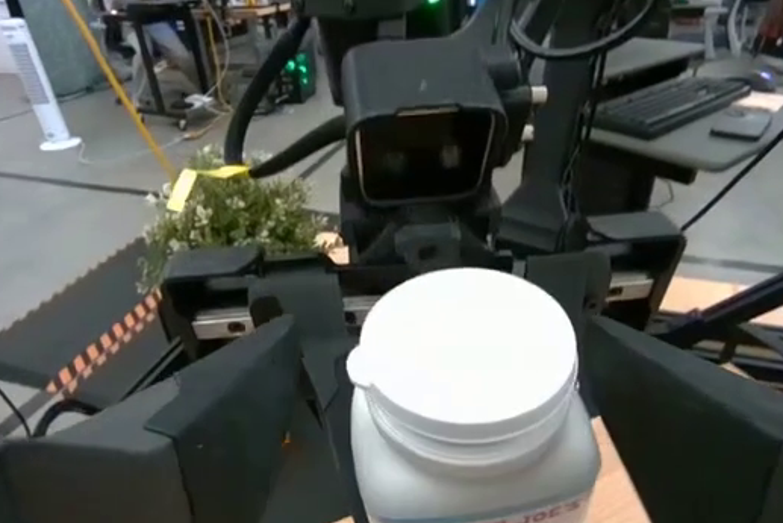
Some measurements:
Robot, is the white bottle under 0.5 inches from your finger tips?
=> No.
